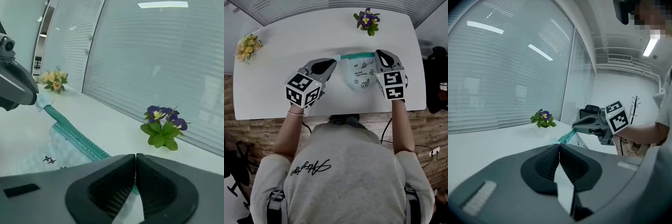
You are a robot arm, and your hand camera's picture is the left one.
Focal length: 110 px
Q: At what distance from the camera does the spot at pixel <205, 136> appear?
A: 32.4 cm from the camera.
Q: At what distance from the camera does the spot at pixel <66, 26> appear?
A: 86.2 cm from the camera.
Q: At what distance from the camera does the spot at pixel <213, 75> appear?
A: 26.9 cm from the camera.
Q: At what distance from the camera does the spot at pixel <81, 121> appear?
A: 39.2 cm from the camera.
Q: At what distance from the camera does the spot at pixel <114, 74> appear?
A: 56.3 cm from the camera.
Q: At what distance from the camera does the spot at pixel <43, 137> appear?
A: 27.4 cm from the camera.
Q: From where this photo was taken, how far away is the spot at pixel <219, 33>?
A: 21.4 cm from the camera.
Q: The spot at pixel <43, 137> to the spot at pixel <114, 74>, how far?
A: Approximately 43.6 cm.
